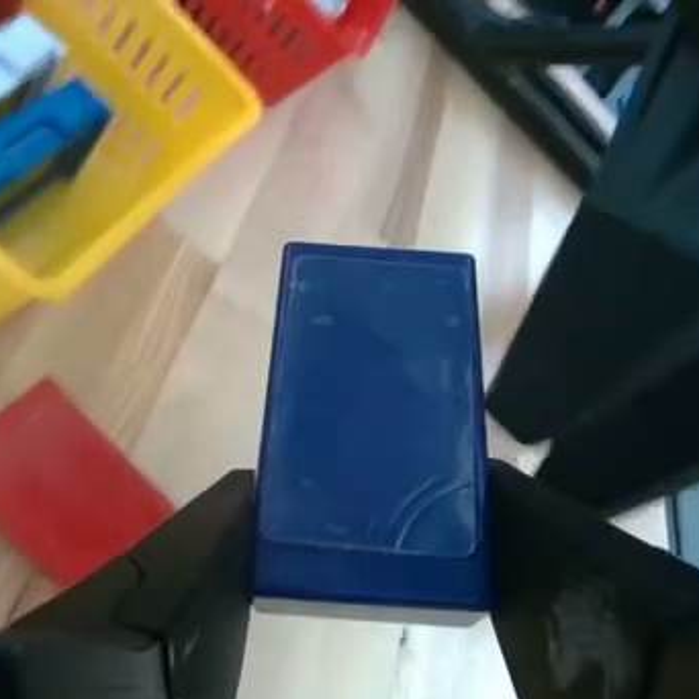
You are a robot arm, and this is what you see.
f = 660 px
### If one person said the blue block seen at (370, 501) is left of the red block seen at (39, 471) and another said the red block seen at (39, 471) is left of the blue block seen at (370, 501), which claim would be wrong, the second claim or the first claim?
The first claim

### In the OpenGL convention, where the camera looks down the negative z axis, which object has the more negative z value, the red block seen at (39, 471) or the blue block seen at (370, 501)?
The red block

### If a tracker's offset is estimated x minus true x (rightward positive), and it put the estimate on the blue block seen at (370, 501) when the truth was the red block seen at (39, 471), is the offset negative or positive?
Positive

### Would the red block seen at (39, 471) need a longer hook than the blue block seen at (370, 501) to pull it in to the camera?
Yes

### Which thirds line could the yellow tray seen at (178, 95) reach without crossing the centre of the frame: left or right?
Left

